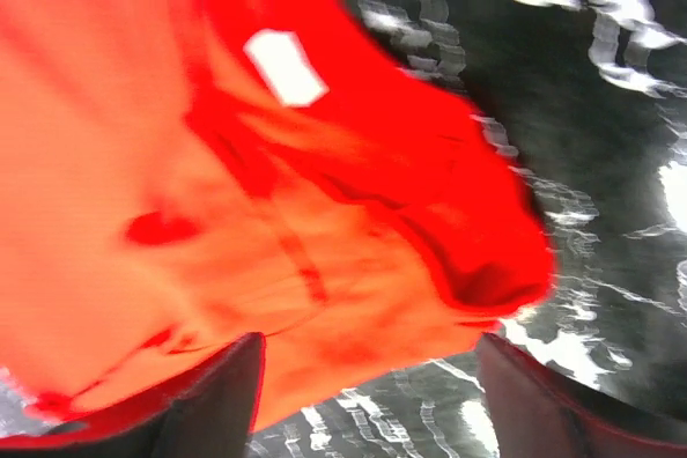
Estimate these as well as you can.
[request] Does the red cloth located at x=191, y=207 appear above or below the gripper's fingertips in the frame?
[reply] The red cloth located at x=191, y=207 appears above the gripper's fingertips in the frame.
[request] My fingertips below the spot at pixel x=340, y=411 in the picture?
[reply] No.
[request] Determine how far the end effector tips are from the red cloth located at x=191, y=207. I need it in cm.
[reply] I estimate 14.4 centimeters.
